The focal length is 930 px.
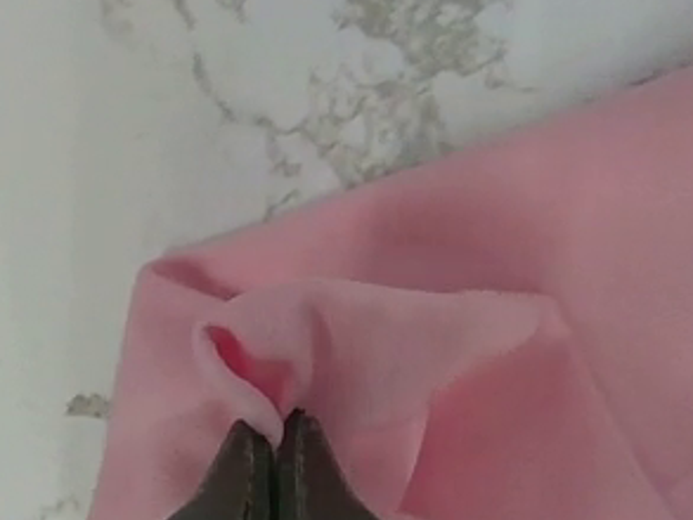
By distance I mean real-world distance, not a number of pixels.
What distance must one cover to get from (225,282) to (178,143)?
0.033 metres

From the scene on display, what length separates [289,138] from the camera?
19.6cm

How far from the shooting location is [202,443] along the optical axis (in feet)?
0.595

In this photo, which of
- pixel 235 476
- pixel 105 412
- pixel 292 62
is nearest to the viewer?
pixel 235 476

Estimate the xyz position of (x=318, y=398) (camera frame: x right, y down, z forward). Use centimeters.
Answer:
(-0.5, 2.5, 16.3)

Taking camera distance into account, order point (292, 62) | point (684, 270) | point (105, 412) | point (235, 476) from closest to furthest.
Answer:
point (235, 476) → point (684, 270) → point (292, 62) → point (105, 412)

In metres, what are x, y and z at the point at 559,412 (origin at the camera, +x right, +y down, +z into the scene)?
(0.041, 0.029, 0.179)

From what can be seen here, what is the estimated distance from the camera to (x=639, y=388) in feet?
0.585

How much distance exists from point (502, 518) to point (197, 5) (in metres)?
0.122

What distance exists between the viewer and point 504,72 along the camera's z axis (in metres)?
0.181

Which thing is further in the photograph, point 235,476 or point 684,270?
point 684,270

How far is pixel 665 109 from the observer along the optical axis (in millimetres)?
169

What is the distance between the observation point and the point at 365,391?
0.166 m

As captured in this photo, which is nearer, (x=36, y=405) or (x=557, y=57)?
(x=557, y=57)

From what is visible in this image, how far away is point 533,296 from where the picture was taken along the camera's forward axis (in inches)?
7.05

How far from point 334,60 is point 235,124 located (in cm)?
2.5

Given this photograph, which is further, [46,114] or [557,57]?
[46,114]

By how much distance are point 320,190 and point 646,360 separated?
0.239 ft

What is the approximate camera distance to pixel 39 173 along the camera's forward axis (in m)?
0.216

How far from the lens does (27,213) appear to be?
218 mm

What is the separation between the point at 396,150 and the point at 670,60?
0.053 m

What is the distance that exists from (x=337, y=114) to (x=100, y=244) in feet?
0.212

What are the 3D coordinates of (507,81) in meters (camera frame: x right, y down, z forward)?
(0.030, -0.034, 0.181)
